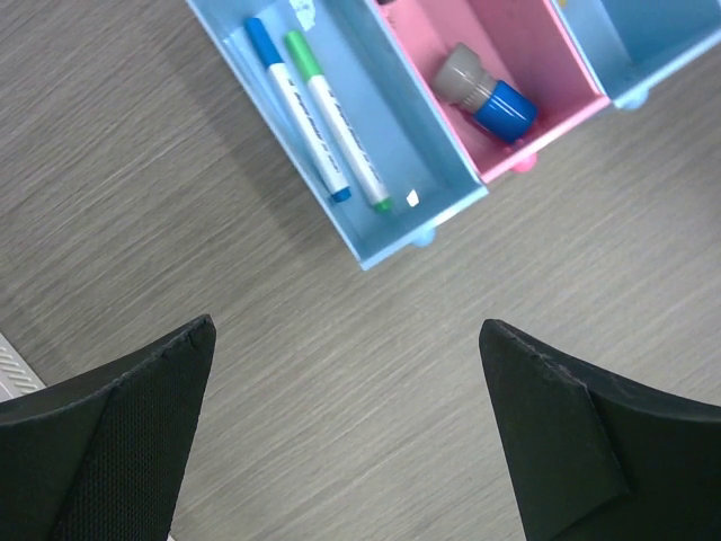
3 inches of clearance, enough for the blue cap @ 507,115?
yes
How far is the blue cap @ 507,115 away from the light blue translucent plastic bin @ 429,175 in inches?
2.3 inches
